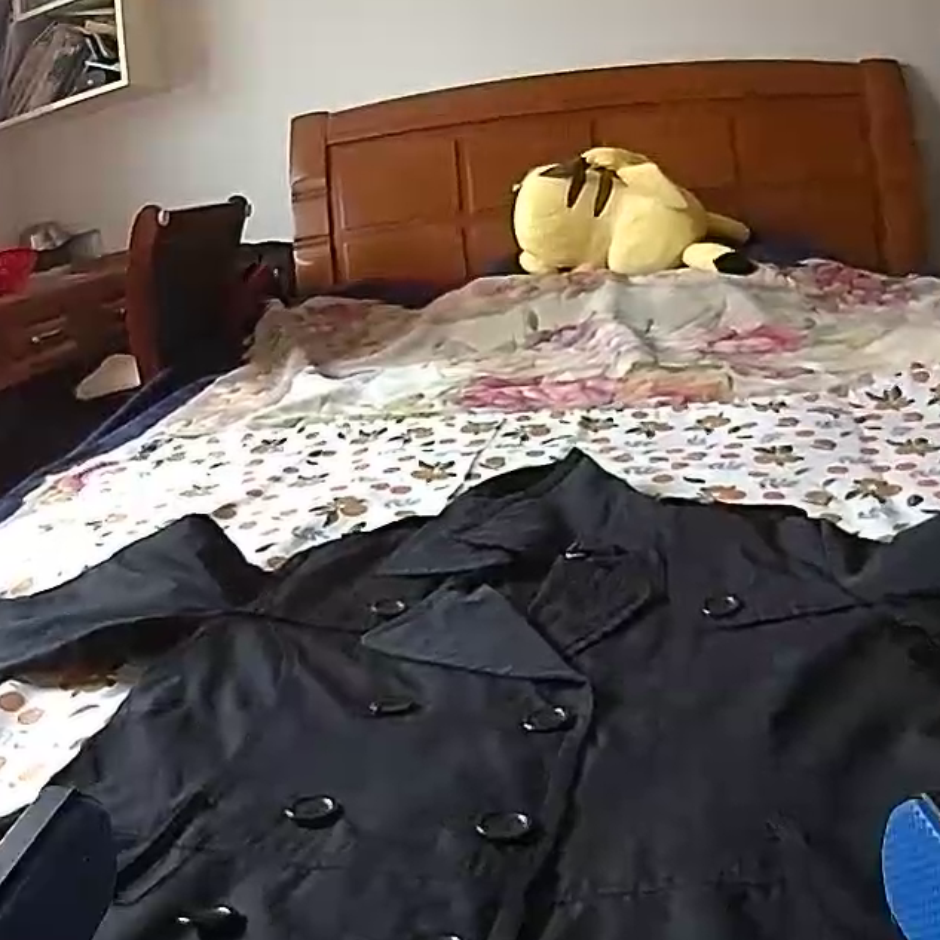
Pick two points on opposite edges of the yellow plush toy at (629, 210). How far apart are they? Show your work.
Real size ≈ 42.4 cm
Endpoints: (514, 210), (709, 210)
Apparent size = 709 − 514 = 195 px
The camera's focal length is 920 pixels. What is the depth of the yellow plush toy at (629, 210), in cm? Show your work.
Depth = focal length × real size / apparent size = 920 × 42.4 / 195 = 200.0 cm
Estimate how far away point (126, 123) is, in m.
2.294
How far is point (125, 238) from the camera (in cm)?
241.9
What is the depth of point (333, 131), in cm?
220.3
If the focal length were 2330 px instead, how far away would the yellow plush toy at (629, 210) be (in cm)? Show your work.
Depth = focal length × real size / apparent size = 2330 × 42.4 / 195 = 506.6 cm
